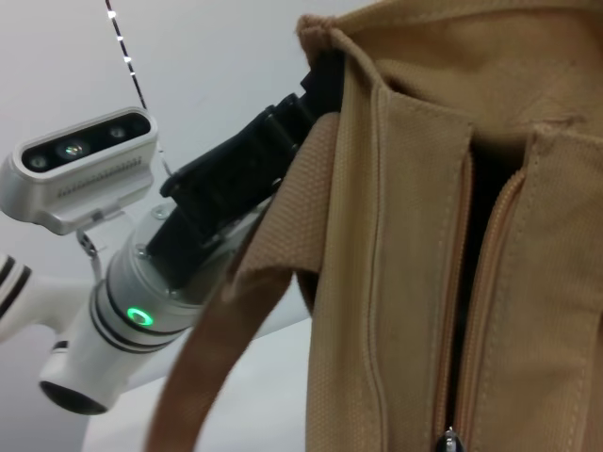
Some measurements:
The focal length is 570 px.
Verify: pixel (208, 56) has smaller depth from the camera than pixel (283, 412). Yes or no?
Answer:
No
Given pixel (35, 159) and pixel (54, 121), return the one closer to the camera. Tell me briefly.
Answer:
Pixel (35, 159) is the nearer one.
closest to cam between pixel (228, 95) and pixel (254, 377)? Tell me briefly.
Answer:
Pixel (254, 377), it seems.
Roughly how far is pixel (228, 95) from pixel (283, 412) in the actual scene, in cm? Round it. Tell me briefly.
Answer:
~41 cm
How far back from the lens is pixel (8, 248), in cm? Round it. Tell me briefly.
Answer:
Approximately 69 cm.
From pixel (208, 56), how far is pixel (8, 248), in cm? Round it. Tell me briefly.
Answer:
~34 cm
